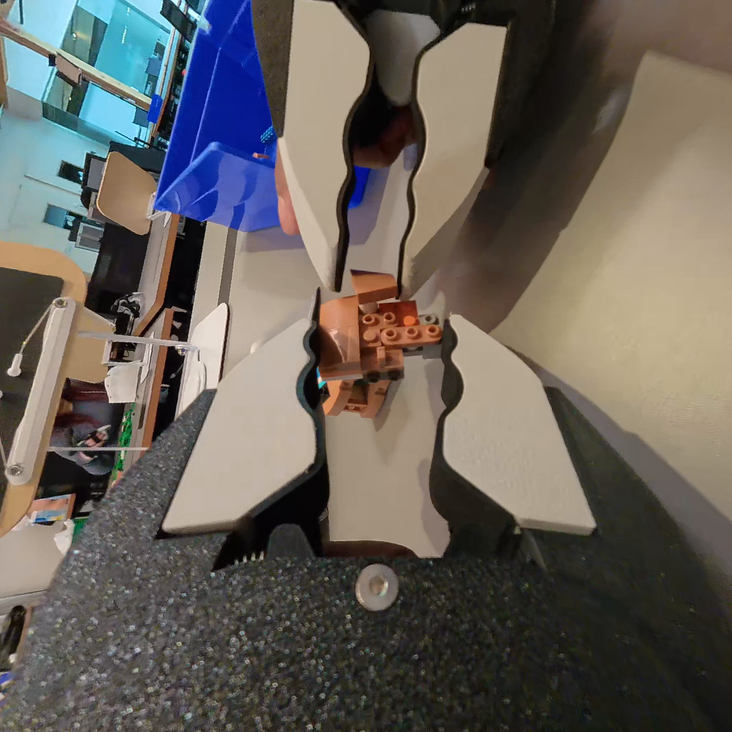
Q: What's the range from the camera to point (710, 604)?
A: About 92 millimetres
Q: What's the range from the camera to point (530, 317)?
A: About 142 millimetres
Q: What's the range from the camera to point (281, 36)?
A: About 109 millimetres
Q: What's the range from the camera to point (61, 63)?
A: About 4244 millimetres
